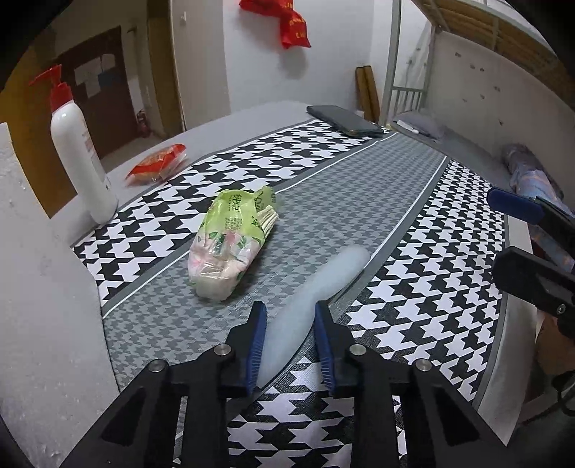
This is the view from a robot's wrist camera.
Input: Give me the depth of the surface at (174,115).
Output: 1.957 meters.
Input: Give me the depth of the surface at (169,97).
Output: 1.758 meters.
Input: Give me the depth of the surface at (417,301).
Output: 0.132 meters.
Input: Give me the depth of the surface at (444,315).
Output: 0.123 meters.
